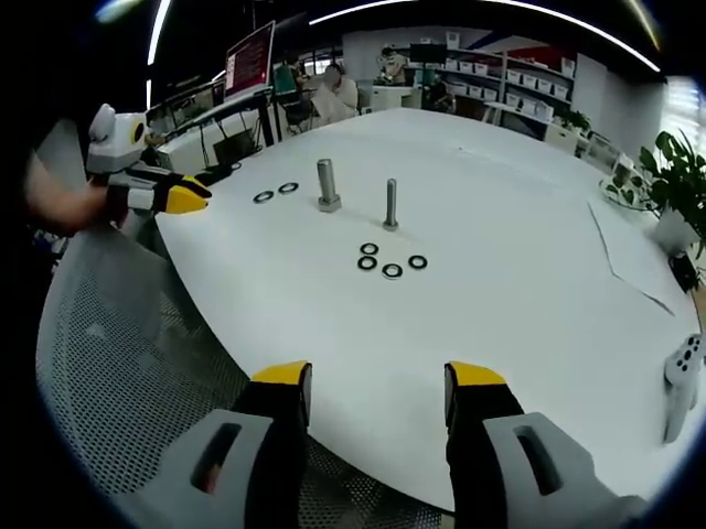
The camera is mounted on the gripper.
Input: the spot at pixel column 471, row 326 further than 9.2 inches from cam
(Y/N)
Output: N
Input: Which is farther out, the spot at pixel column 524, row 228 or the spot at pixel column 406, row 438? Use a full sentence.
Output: Of the pair the spot at pixel column 524, row 228 and the spot at pixel column 406, row 438, the one farther out is the spot at pixel column 524, row 228.
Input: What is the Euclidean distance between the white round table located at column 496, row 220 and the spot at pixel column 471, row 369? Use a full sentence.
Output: The distance of the white round table located at column 496, row 220 from the spot at pixel column 471, row 369 is about 9.6 inches.
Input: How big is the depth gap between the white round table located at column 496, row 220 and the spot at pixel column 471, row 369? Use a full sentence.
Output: Taking the spot at pixel column 471, row 369 as the reference, the white round table located at column 496, row 220 is farther away by 7.2 inches.
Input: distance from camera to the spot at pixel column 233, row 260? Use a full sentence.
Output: The z-distance from the camera to the spot at pixel column 233, row 260 is 9.6 inches.
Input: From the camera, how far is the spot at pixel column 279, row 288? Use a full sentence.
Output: The distance from the camera to the spot at pixel column 279, row 288 is 8.3 inches.
